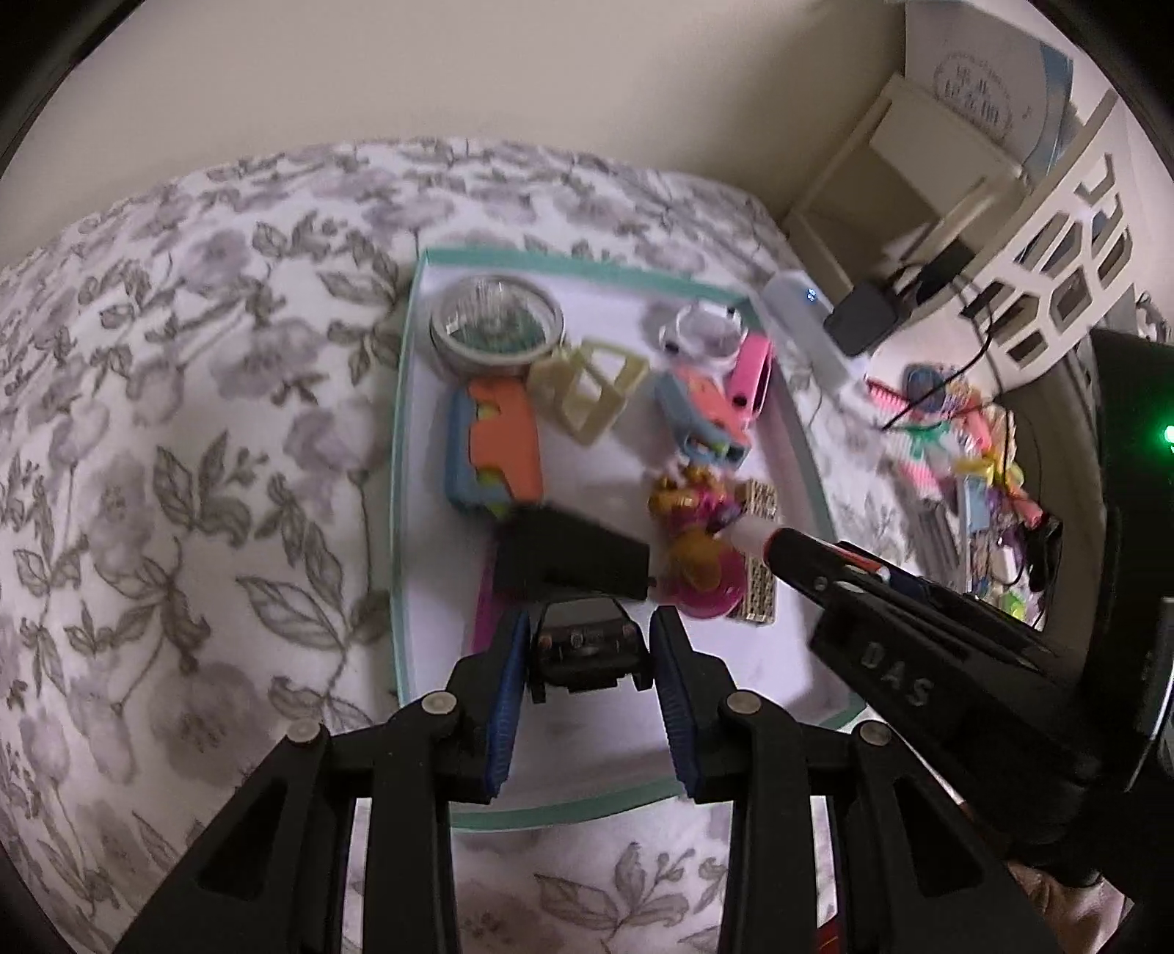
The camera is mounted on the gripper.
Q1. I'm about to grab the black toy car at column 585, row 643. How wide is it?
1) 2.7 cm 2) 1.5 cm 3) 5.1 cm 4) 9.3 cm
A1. 1

